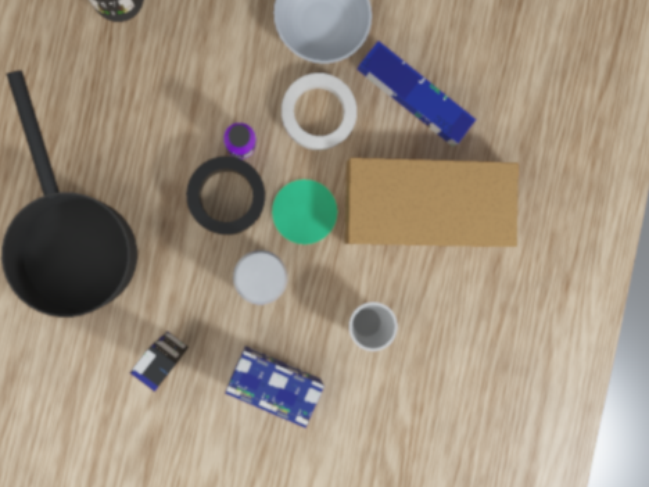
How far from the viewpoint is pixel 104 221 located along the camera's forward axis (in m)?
1.270

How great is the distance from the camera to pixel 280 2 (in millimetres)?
1266

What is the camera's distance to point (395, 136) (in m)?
1.307

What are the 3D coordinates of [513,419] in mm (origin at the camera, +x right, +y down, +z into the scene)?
(289, 269, 1318)

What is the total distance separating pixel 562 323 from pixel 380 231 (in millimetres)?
328

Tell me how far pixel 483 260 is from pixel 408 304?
5.25 inches

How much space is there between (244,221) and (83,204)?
23.9cm

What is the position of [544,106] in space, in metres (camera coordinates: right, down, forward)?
(0.338, -0.211, 1.325)

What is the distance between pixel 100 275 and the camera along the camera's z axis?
126.9 centimetres

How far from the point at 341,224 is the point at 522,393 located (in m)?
0.378

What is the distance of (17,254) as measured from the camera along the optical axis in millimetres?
1232

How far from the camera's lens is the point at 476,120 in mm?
1278

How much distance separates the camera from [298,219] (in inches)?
50.85

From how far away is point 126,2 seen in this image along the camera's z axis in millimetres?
1204

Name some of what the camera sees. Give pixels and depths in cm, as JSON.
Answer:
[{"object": "coaster", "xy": [304, 211], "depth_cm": 129.2}, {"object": "box", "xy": [158, 361], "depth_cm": 108.9}, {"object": "pot", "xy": [63, 237], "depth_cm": 126.6}]
